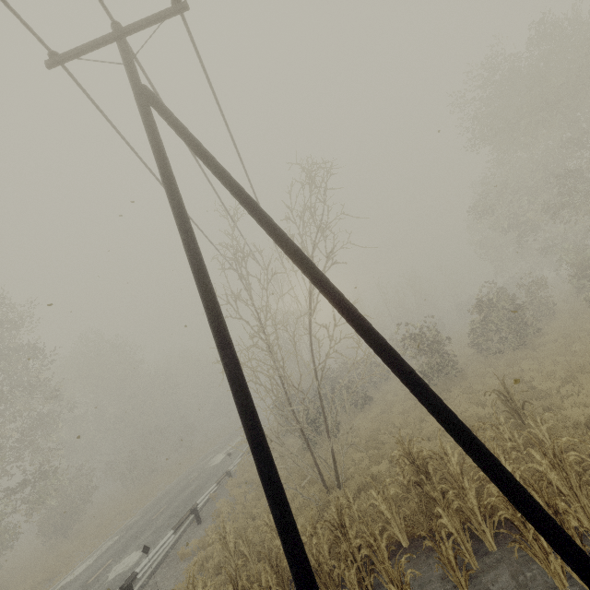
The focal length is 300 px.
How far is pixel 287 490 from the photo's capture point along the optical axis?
12359 millimetres

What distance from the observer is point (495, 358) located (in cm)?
1697

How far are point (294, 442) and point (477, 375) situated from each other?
12.0m

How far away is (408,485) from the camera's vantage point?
24.5 feet

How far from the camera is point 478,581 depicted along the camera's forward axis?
5520 millimetres

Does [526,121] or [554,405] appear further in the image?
[526,121]

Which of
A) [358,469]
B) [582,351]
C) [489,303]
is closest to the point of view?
[358,469]

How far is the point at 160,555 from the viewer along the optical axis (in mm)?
12172

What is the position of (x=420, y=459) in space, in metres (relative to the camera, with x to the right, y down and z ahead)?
(3.01, 3.94, 7.05)

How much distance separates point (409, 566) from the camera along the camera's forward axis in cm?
652

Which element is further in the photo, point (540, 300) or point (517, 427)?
point (540, 300)

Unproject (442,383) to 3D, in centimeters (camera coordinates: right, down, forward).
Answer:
(872, 524, 1739)

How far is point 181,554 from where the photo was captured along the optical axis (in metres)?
11.2

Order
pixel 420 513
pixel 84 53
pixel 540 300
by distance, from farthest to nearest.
pixel 540 300 → pixel 420 513 → pixel 84 53

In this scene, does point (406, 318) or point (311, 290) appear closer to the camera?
point (311, 290)

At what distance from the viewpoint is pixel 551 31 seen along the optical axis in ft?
57.0

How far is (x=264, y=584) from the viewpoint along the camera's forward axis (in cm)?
638

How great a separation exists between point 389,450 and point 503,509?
676 centimetres

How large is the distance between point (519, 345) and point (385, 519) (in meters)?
13.4

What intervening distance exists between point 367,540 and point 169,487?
24.7 meters

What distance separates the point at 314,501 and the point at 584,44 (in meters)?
26.8

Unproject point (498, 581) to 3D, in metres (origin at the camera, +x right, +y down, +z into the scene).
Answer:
(3.69, 5.20, 5.36)
